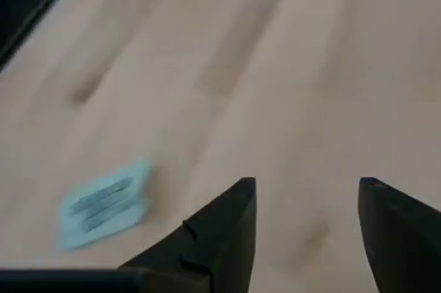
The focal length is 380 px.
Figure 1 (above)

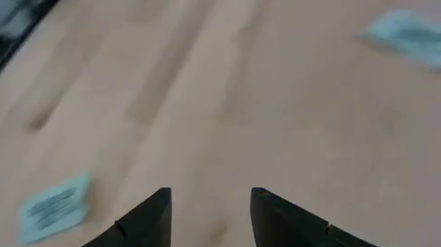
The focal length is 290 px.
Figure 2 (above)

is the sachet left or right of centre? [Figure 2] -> left
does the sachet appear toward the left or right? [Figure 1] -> left
